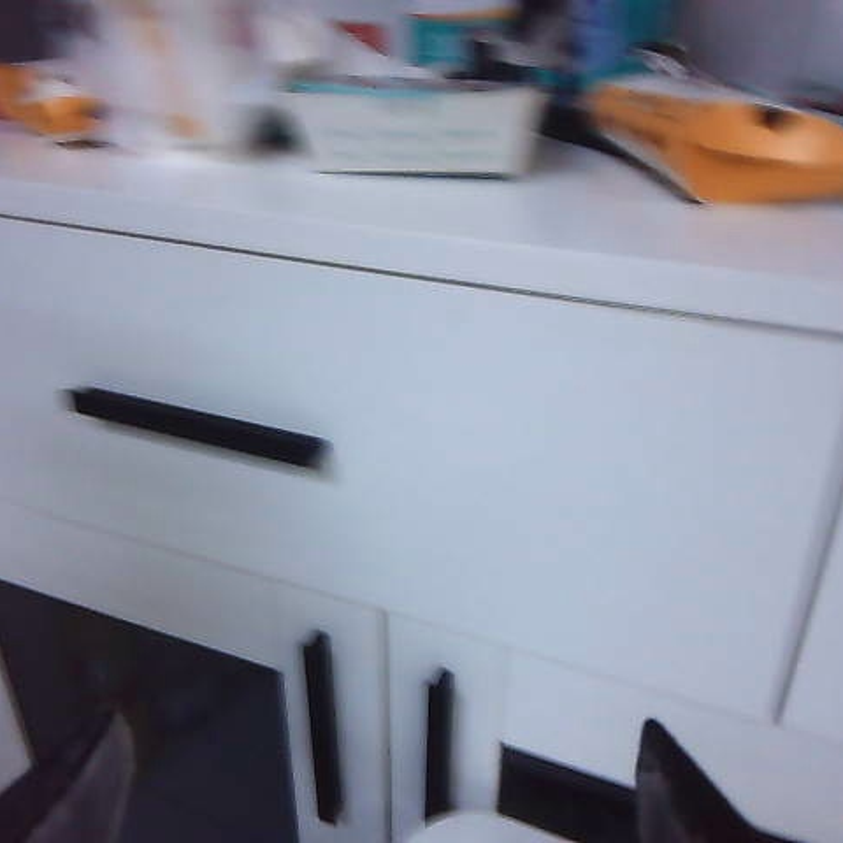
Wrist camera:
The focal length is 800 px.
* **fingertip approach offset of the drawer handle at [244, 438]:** 26.9 centimetres
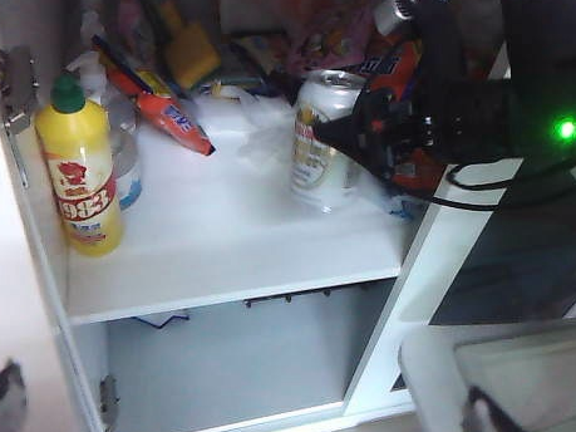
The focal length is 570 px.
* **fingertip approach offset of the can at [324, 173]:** 37.9 centimetres
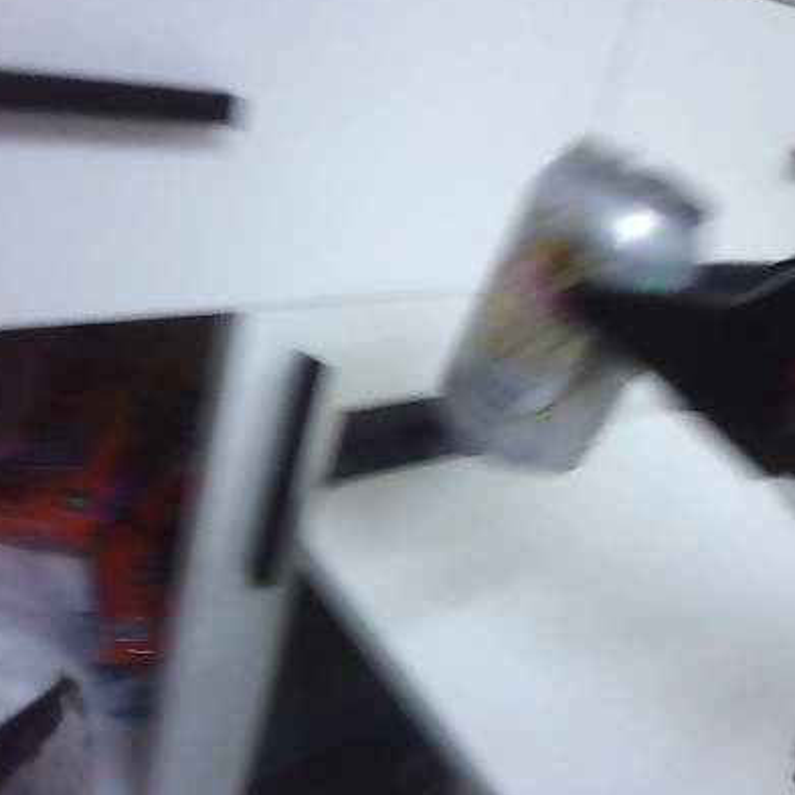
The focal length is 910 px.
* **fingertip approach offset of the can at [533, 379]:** 21.5 centimetres
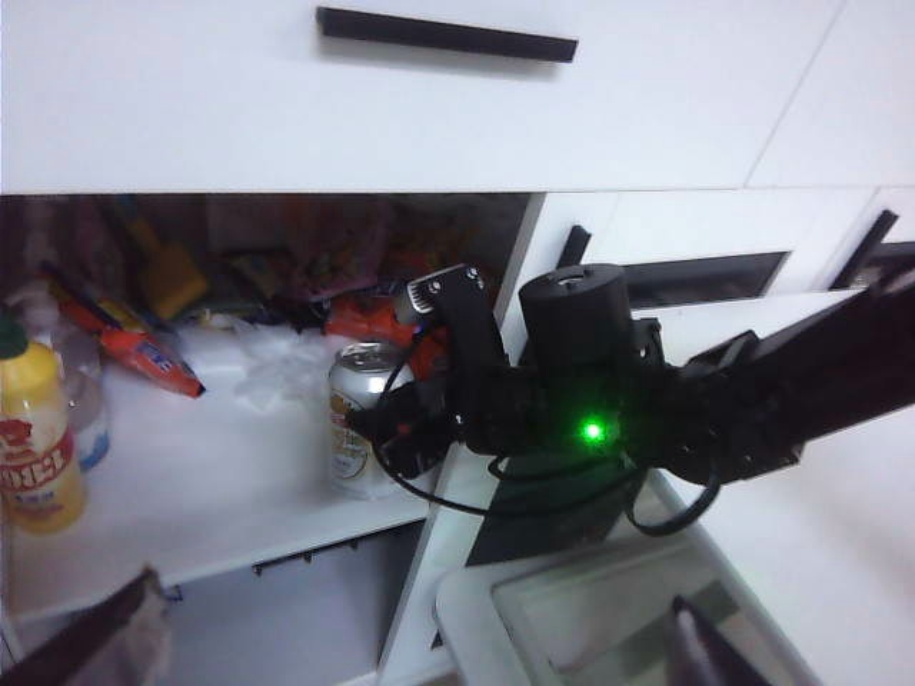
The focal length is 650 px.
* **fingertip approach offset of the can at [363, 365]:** 36.3 centimetres
